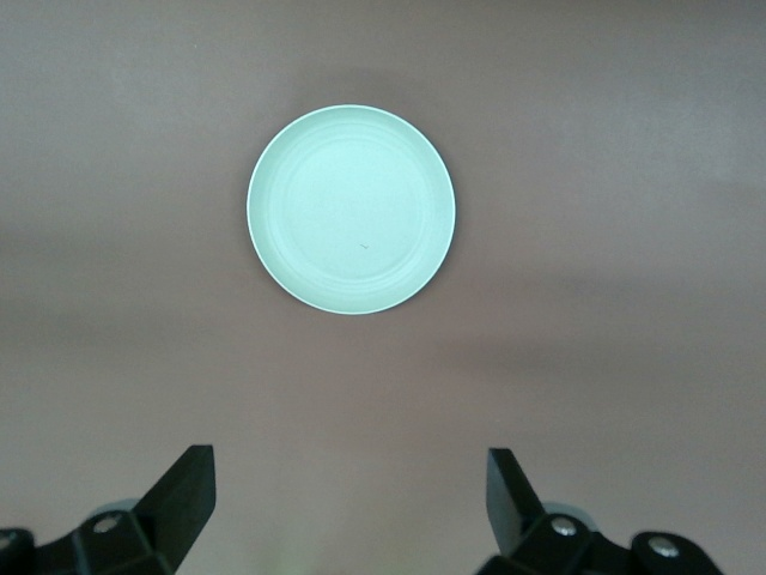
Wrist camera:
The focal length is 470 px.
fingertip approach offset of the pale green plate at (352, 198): 0.371 meters
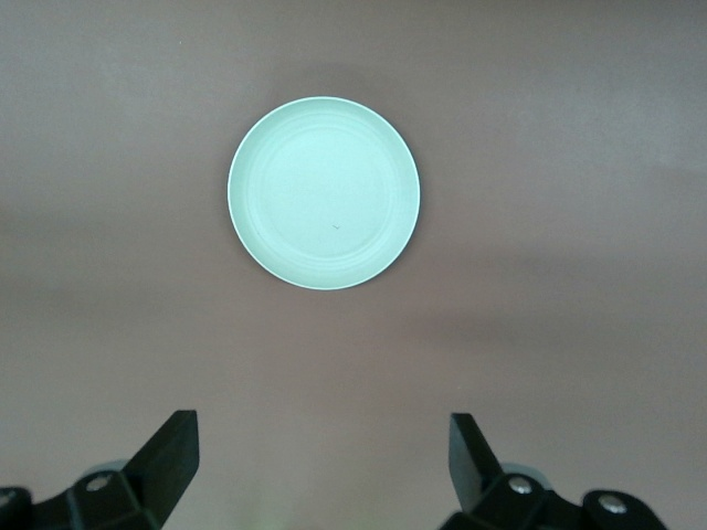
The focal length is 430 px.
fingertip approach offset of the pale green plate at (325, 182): 0.371 meters
